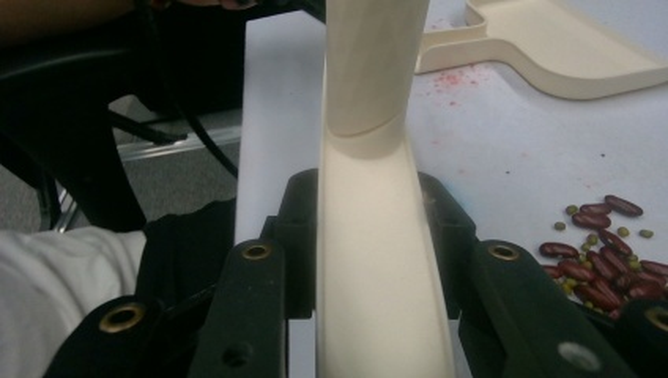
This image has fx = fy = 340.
**Question:** For point (386, 100) and point (347, 320), which is farther from the camera?
**Answer:** Point (386, 100)

**Question:** What's nearer the camera in this picture, point (473, 306) or point (85, 268)?
**Answer:** Point (473, 306)

**Question:** From the camera's point of view, which is nearer: point (533, 290) or point (350, 63)?
**Answer:** Point (533, 290)

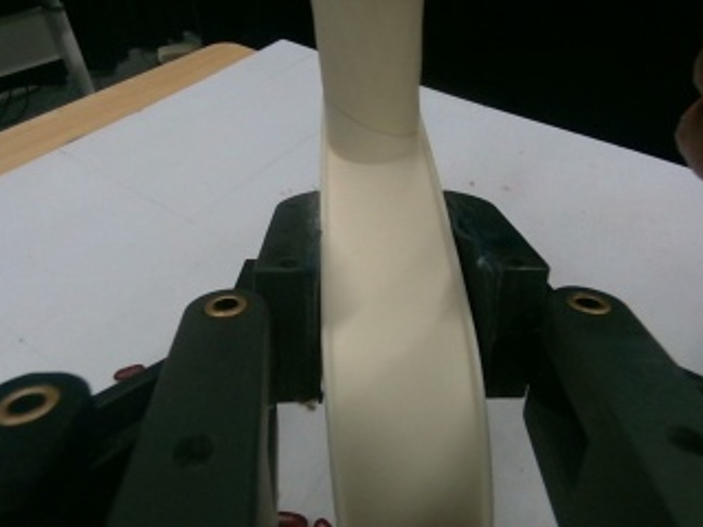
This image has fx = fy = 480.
**Question:** For point (427, 453) and point (693, 207), which is farther from the camera?
**Answer:** Point (693, 207)

**Question:** What's nearer the camera in this picture, point (475, 359) or point (288, 47)?
**Answer:** Point (475, 359)

**Question:** From the camera's point of view, which is nearer: point (488, 244) or point (108, 466)?
**Answer:** Point (108, 466)

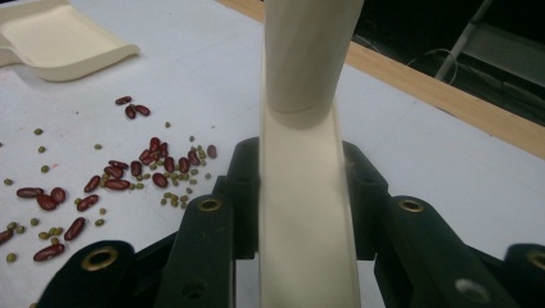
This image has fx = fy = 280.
**Question:** For point (369, 238) and point (135, 76), which is farther from the camera?
**Answer:** Point (135, 76)

**Question:** What's nearer the camera in this picture, point (160, 69) or point (181, 114)?
**Answer:** Point (181, 114)

**Question:** From the camera's point of view, which is nearer: point (72, 103) or point (451, 209)?
**Answer:** Point (451, 209)

